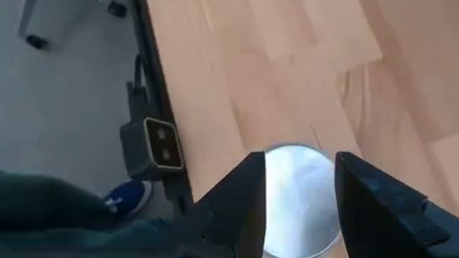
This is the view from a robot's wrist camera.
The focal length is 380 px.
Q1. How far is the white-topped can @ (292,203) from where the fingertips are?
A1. 10.3 cm

